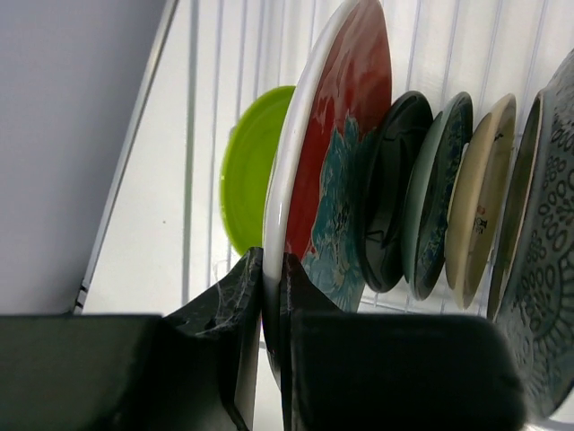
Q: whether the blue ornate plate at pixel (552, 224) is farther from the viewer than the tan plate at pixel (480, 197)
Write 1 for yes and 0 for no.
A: 0
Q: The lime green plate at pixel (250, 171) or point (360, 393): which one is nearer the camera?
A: Point (360, 393)
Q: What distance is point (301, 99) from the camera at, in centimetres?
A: 12.3 centimetres
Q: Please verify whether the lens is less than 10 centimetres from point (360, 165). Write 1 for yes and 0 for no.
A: 0
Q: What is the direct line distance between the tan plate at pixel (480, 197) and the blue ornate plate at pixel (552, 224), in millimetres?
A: 54 millimetres
